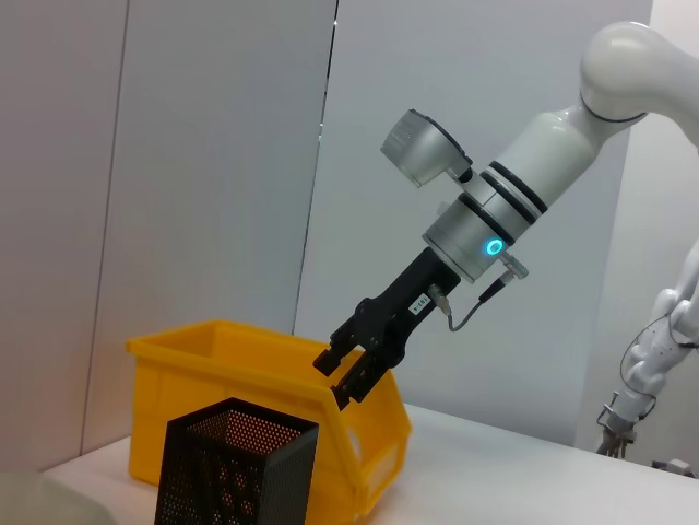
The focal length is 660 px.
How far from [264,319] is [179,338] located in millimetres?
283

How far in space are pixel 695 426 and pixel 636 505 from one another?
1.965 m

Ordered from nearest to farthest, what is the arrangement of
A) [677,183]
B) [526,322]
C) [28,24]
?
[28,24] < [526,322] < [677,183]

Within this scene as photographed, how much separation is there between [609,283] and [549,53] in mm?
1748

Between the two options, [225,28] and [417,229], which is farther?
[417,229]

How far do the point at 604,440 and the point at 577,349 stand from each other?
1264 millimetres

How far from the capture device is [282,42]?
2.633 feet

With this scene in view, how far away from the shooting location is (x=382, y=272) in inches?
36.22

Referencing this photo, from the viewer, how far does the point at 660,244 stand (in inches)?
91.97

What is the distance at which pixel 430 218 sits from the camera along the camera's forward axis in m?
0.893

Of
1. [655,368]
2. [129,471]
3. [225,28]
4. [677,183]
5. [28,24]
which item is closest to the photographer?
[28,24]

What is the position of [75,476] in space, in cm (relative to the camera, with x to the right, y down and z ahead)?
(-21.9, 17.3, 55.2)

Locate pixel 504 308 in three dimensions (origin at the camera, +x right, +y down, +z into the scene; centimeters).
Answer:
(21.0, 5.7, 86.7)

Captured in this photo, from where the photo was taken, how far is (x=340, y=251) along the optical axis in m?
0.940

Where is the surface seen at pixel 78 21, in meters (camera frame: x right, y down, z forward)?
(-0.200, -0.185, 0.510)

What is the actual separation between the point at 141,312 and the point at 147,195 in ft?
0.369

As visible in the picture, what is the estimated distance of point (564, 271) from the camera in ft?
2.763

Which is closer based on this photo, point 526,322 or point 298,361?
point 298,361

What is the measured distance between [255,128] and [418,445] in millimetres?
405

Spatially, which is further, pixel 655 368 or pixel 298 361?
pixel 655 368

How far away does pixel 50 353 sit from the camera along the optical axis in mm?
542

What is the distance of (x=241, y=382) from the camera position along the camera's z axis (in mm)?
504

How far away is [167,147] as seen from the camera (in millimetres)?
632
